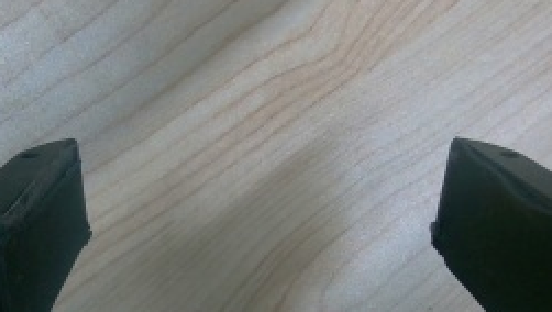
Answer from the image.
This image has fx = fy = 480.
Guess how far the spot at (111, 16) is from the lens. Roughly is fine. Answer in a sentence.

Along the camera's viewing axis, the spot at (111, 16) is 5 inches out.

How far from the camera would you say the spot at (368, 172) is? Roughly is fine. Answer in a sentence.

Along the camera's viewing axis, the spot at (368, 172) is 5 inches out.

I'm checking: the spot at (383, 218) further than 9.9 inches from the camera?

No.

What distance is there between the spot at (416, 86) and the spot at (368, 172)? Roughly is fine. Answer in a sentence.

The estimated distance from the spot at (368, 172) to the spot at (416, 86) is 1 inch.

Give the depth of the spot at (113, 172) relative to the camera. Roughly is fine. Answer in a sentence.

The picture puts the spot at (113, 172) at a depth of 5 inches.

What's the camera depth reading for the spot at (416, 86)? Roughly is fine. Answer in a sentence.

The distance between the lens and the spot at (416, 86) is 6 inches.

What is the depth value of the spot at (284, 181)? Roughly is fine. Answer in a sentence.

From the viewpoint of this photo, the spot at (284, 181) is 5 inches away.

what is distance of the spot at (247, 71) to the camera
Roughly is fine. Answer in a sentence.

The camera sees the spot at (247, 71) at a depth of 5 inches.

